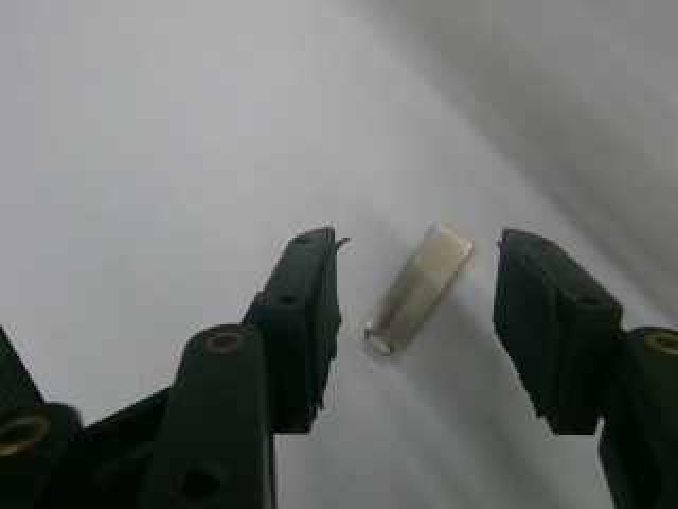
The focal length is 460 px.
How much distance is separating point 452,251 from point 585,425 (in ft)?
0.198

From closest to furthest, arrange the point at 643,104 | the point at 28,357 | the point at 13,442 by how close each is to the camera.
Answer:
the point at 13,442 → the point at 643,104 → the point at 28,357

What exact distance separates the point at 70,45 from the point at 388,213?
0.433 ft

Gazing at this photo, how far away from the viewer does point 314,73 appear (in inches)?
5.75

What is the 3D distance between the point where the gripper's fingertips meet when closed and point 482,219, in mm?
30

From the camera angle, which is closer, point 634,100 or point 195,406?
point 195,406

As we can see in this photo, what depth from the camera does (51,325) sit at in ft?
0.504

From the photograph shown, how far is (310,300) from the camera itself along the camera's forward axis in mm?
79

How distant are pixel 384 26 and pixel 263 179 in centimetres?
6.1

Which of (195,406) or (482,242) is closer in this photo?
(195,406)

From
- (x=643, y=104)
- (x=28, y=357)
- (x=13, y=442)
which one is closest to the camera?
(x=13, y=442)

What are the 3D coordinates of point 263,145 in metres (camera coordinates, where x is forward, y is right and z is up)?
(0.146, -0.023, 0.034)

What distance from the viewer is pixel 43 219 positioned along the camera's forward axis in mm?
162

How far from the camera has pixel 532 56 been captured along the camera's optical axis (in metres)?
0.129

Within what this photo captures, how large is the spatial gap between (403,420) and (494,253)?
0.168 ft

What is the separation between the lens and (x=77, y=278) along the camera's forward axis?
0.154m

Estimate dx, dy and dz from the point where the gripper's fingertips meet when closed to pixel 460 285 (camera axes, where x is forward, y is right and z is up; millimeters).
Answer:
(13, 14, -2)

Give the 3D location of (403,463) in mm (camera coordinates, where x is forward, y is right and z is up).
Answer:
(120, 17, -55)

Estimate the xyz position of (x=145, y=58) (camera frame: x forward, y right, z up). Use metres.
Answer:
(0.163, -0.066, 0.067)

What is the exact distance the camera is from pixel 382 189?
134 millimetres

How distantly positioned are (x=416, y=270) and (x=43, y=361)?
12.0 cm

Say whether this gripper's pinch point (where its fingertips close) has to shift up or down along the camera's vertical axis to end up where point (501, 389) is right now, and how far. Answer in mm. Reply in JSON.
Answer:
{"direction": "down", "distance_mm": 29}

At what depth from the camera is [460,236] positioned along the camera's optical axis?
0.125m

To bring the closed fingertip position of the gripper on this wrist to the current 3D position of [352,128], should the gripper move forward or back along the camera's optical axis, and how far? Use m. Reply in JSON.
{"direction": "forward", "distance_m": 0.029}

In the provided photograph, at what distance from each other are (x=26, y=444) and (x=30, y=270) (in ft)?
0.398

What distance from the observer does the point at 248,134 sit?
0.486ft
